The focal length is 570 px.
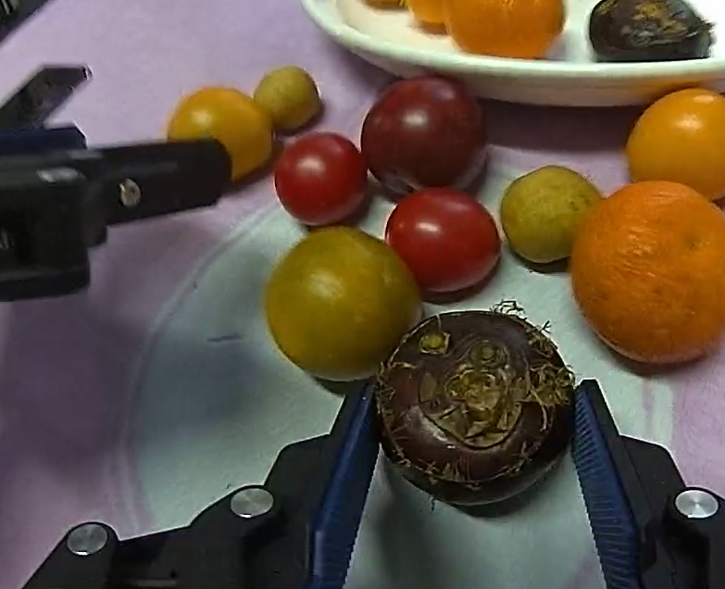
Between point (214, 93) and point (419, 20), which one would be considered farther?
point (419, 20)

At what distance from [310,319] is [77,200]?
0.061 metres

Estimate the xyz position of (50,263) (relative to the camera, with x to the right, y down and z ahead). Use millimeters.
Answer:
(-51, -4, 83)

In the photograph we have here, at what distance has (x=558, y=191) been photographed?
0.140 meters

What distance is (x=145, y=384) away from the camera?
0.168 metres

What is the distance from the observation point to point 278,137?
220mm

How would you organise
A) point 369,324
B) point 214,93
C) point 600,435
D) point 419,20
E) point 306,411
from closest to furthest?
point 600,435, point 369,324, point 306,411, point 214,93, point 419,20

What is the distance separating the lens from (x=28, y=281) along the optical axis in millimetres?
82

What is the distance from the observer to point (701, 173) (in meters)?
0.137

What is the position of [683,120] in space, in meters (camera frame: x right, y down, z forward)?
(0.089, -0.048, 0.136)

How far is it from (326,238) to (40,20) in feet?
1.476

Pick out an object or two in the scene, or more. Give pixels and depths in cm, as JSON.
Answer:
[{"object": "dark brown fruit", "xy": [476, 406], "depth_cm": 10.5}, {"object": "dark red fruit", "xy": [423, 132], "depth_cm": 15.7}, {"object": "yellow-green fruit", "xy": [342, 302], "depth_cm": 12.7}]

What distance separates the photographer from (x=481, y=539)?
119mm

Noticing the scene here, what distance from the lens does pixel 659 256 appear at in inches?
4.35

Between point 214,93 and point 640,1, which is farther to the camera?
point 214,93

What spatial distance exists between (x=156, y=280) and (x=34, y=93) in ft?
0.747

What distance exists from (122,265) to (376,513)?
13.4 centimetres

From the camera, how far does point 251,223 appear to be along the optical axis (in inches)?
7.72
